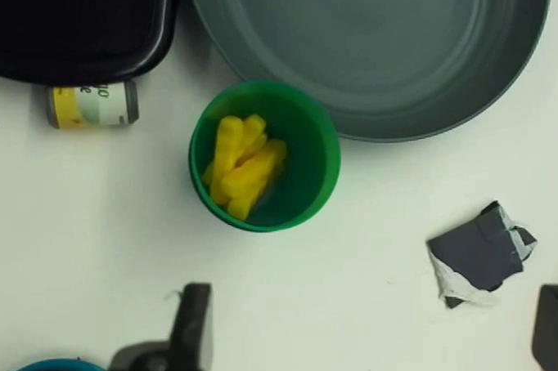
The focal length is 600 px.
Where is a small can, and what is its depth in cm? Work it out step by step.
Location: (92, 105)
Opposite edges: (48, 109), (137, 103)
Size in pixels = sqrt((137 - 48)^2 + (109 - 103)^2) = 89 px
Real size ≈ 5.2 cm
Distance = focal length * real size / size in pixels = 600 * 5.2 / 89 = 35.1 cm
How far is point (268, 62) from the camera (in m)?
0.398
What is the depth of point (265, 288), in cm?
39.8
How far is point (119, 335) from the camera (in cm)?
37.9
